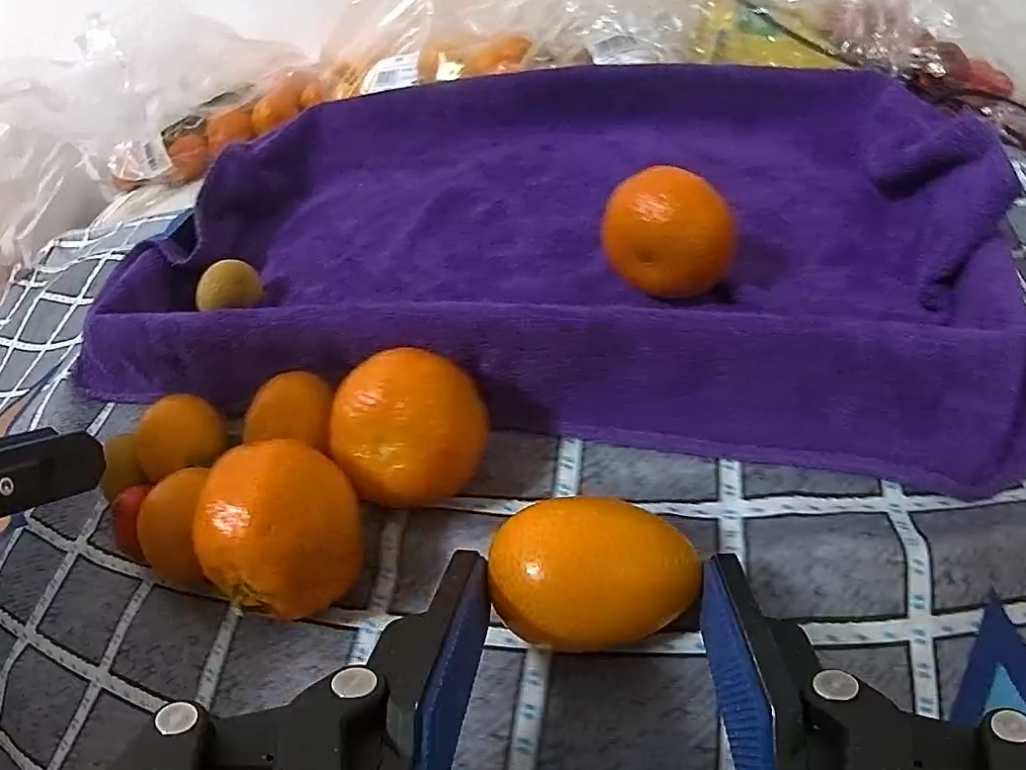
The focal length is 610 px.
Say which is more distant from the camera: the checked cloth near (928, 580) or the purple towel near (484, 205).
the purple towel
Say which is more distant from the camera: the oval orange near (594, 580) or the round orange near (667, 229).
the round orange
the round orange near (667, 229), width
4.1cm
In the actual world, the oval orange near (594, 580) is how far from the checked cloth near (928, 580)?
7.5cm
